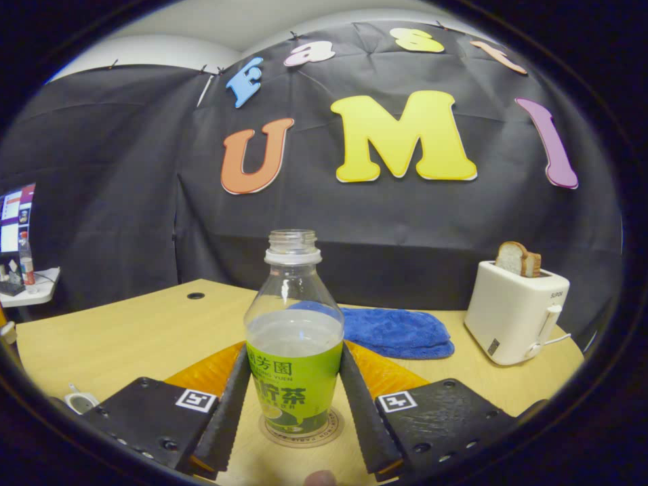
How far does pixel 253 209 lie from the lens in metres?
0.679

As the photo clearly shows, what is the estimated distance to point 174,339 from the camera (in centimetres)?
29.3

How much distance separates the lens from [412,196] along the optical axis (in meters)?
0.522

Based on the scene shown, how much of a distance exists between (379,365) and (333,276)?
51.1cm

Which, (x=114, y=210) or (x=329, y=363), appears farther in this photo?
(x=114, y=210)

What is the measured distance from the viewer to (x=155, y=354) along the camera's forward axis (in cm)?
23.4

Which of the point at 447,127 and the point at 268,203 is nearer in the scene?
the point at 447,127

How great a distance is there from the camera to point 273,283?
0.113 meters

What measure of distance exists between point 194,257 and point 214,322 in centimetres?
42.5

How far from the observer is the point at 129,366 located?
0.606 ft

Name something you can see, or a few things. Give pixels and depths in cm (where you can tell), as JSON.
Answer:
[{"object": "blue cloth", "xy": [394, 332]}, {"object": "bottle", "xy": [294, 337], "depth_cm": 9.9}, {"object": "toaster", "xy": [513, 314]}, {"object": "coaster", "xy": [307, 440]}]

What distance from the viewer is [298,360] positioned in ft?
0.315

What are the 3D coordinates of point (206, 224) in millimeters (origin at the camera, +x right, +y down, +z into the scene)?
(-403, -84, 698)

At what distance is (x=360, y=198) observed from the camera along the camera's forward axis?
1.881ft

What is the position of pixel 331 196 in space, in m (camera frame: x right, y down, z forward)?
(0.022, -0.146, 0.601)

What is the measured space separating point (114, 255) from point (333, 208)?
101.1 cm

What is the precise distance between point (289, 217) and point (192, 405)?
620 mm

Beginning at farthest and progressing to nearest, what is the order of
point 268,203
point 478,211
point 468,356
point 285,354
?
point 268,203
point 478,211
point 468,356
point 285,354
